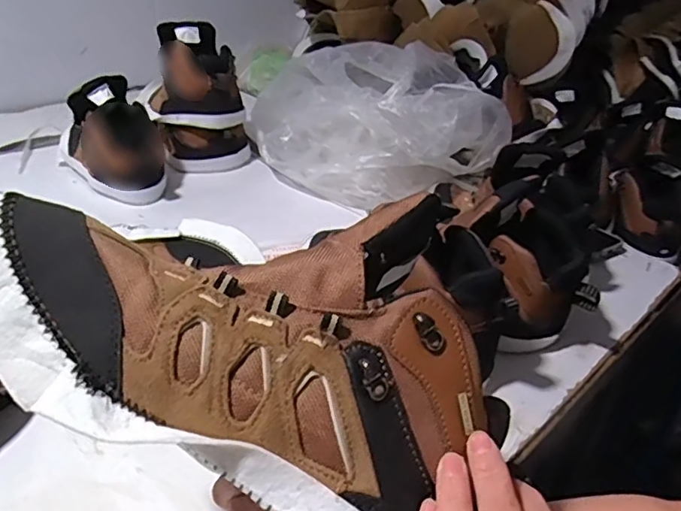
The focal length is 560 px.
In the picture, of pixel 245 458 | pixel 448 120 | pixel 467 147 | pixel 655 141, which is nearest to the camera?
pixel 245 458

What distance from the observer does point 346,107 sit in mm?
801

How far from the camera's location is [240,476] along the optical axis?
0.771 ft

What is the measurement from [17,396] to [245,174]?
827 millimetres

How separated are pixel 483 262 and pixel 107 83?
2.111 ft

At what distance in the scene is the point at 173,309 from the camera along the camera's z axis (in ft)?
0.786

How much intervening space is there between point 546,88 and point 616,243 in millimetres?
648

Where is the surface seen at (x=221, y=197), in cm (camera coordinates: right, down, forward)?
(-21.3, -10.4, 99.2)

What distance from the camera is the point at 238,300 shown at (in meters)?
0.250

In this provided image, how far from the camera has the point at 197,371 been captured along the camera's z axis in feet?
0.774

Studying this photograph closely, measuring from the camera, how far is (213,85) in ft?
2.920

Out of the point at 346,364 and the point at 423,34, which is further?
the point at 423,34

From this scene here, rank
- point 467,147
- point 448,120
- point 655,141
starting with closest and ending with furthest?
point 448,120 < point 467,147 < point 655,141

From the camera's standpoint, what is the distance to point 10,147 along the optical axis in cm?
100.8

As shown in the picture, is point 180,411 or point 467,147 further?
point 467,147

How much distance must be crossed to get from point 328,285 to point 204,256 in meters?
0.363

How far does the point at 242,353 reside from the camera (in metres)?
0.238

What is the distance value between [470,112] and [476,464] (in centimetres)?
62.8

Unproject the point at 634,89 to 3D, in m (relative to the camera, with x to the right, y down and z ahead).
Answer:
(0.792, -0.446, 1.497)

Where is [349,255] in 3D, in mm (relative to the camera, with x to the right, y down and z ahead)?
(4, 0, 264)

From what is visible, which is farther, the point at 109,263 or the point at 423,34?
the point at 423,34

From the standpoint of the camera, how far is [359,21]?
46.63 inches

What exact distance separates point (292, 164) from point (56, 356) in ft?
2.306
